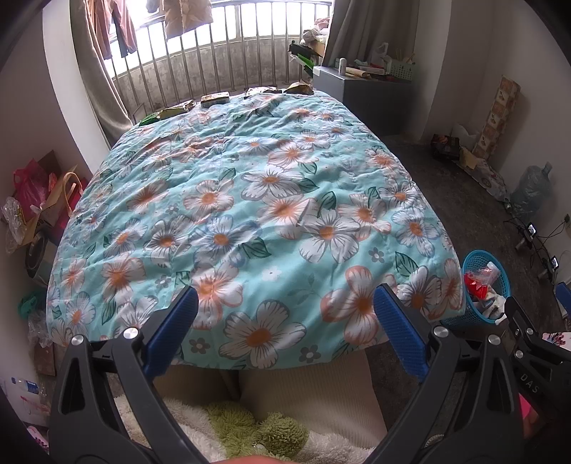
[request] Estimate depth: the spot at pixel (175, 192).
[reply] 0.268 m.
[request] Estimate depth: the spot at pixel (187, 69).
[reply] 1.627 m.
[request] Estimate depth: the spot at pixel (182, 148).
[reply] 0.344 m.
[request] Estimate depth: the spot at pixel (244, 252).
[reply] 0.210 m.
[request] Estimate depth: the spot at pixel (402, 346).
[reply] 0.073 m.
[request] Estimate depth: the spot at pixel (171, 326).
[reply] 0.074 m.
